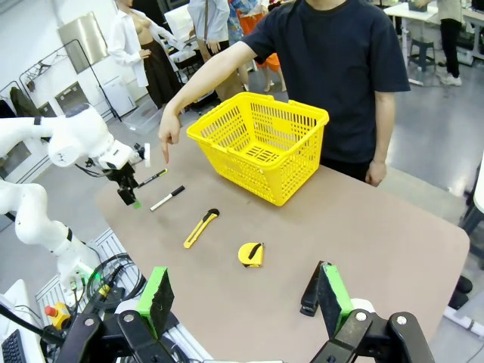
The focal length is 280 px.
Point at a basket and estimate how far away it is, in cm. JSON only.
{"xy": [261, 141], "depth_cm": 95.4}
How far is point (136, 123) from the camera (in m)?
3.366
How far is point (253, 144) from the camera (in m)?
0.968
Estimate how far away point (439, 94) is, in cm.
239.9
